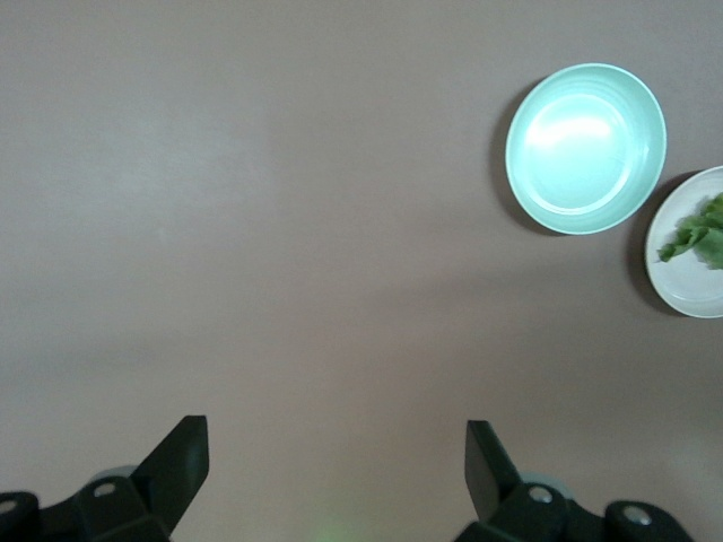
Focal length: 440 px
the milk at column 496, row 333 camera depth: Milk not visible.
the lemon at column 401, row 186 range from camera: Not in the image.
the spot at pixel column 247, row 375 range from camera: 57.9 centimetres.
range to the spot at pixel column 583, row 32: 51.7 centimetres.
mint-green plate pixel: column 585, row 148
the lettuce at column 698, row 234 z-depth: 55.2 centimetres.
